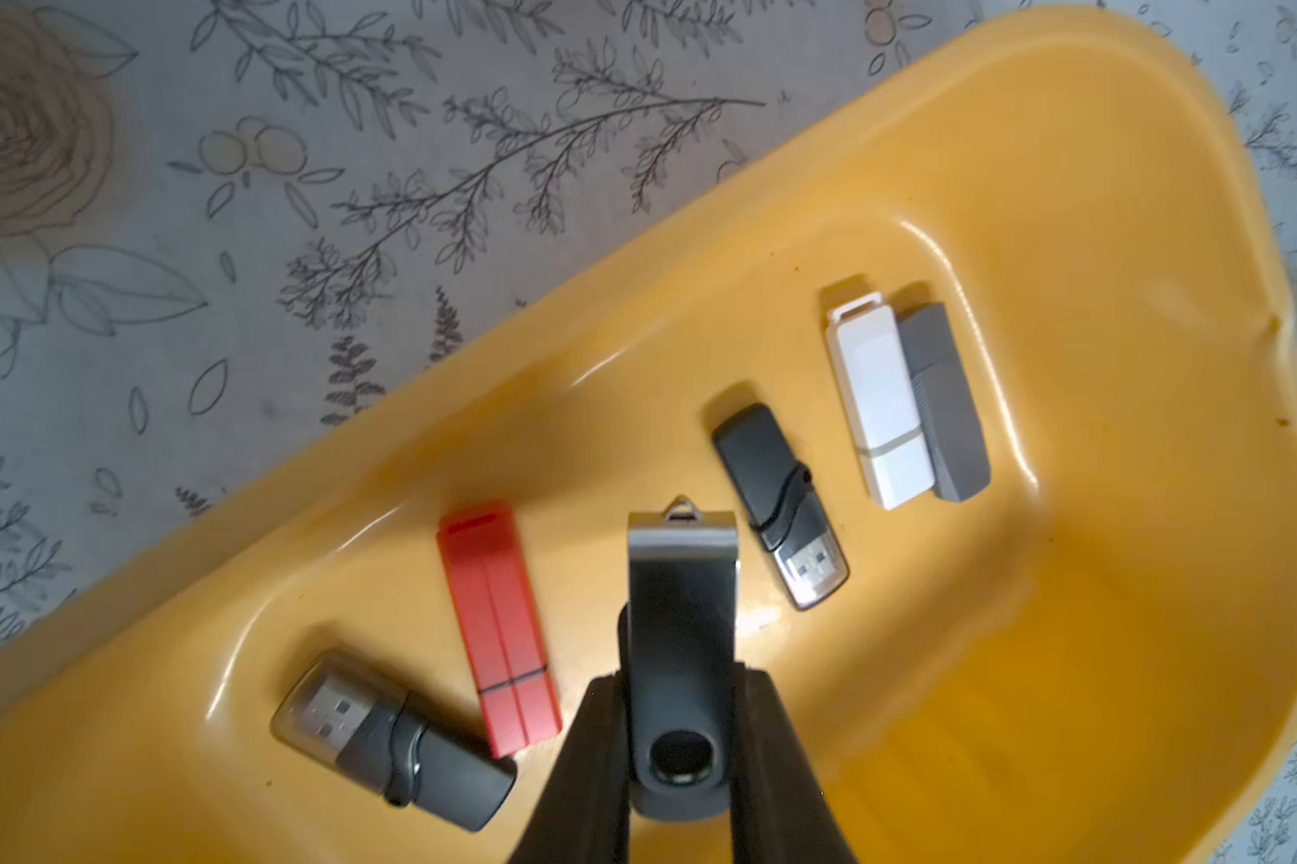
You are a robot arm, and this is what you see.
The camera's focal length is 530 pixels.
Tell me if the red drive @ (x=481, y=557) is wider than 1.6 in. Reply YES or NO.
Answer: NO.
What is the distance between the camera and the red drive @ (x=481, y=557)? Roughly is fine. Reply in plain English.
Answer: The depth of the red drive @ (x=481, y=557) is 12 cm.
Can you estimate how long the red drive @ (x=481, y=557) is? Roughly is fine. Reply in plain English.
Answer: At its longest, the red drive @ (x=481, y=557) measures roughly 6 cm.
